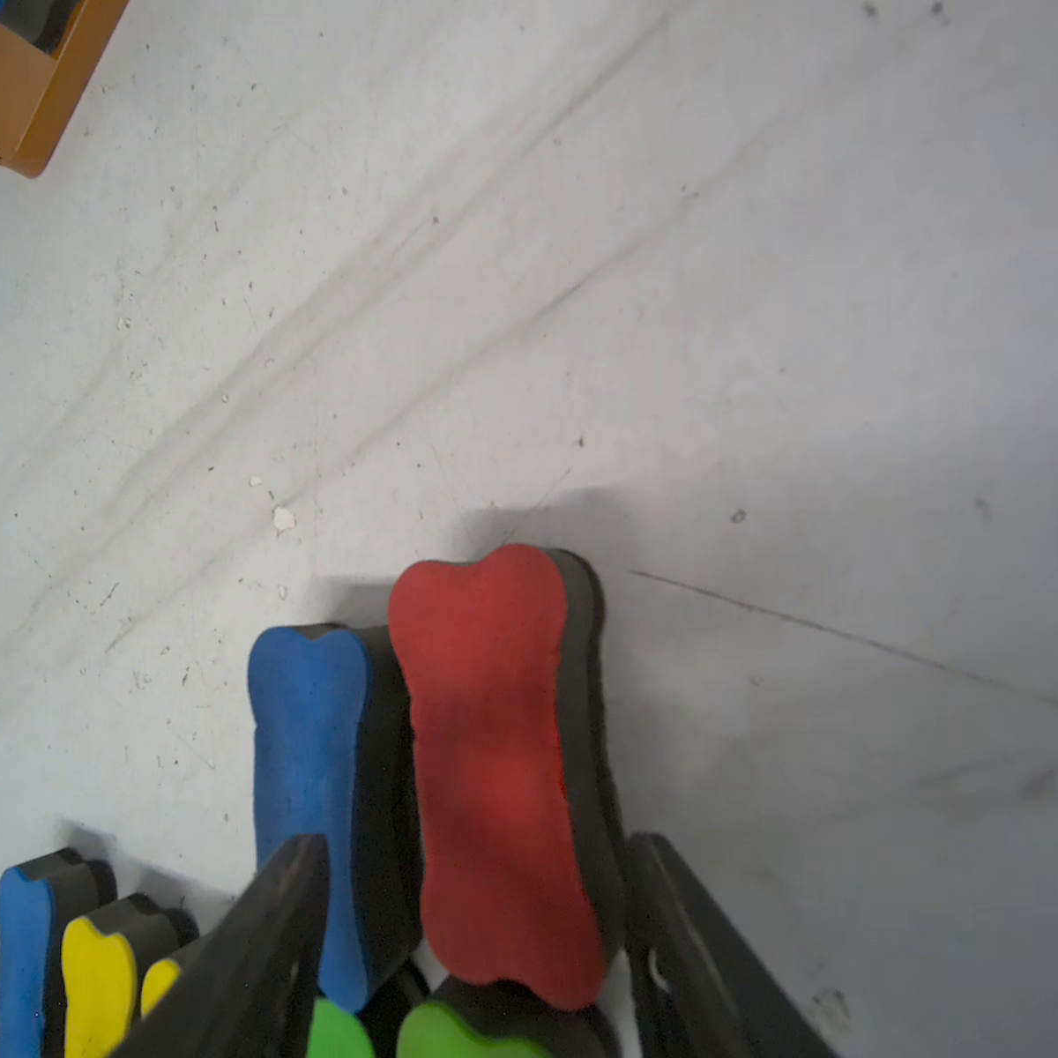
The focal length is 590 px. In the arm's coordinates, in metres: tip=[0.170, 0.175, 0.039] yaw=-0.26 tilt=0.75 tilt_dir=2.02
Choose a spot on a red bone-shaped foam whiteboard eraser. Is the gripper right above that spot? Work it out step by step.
Red bone-shaped foam whiteboard eraser: at (493, 750)
Where the gripper would land: (503, 847)
Offset right in the picture ≈ -0.002 m
Offset up in the picture ≈ 0.015 m
Picture right, in the arm's axes = (cos(yaw), sin(yaw)) = (cos(-0.26), sin(-0.26)) = (0.966, -0.257)
Picture up, in the arm's axes = (-sin(yaw), cos(yaw)) = (0.257, 0.966)
Move = offset right × picture right + offset up × picture up = -0.002 × (0.966, -0.257) + 0.015 × (0.257, 0.966) = (0.002, 0.015) m
Target = tip + move = (0.170, 0.175) + (0.002, 0.015) = (0.172, 0.190) m
Distance to move = √(0.002² + 0.015²) = 0.015 m
Lined up (within 0.02 m)? 0.015 < 0.02, so yes
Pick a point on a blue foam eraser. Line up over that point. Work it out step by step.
Blue foam eraser: at (304, 750)
Where the gripper would land: (503, 847)
Offset right in the picture ≈ -0.049 m
Offset up in the picture ≈ 0.009 m
Picture right, in the arm's axes = (cos(yaw), sin(yaw)) = (cos(-0.26), sin(-0.26)) = (0.966, -0.257)
Picture up, in the arm's axes = (-sin(yaw), cos(yaw)) = (0.257, 0.966)
Move = offset right × picture right + offset up × picture up = -0.049 × (0.966, -0.257) + 0.009 × (0.257, 0.966) = (-0.045, 0.021) m
Target = tip + move = (0.170, 0.175) + (-0.045, 0.021) = (0.125, 0.196) m
Distance to move = √((-0.045)² + 0.021²) = 0.050 m
Already lined up (within 0.02 m)? 0.050 ≥ 0.02, so no
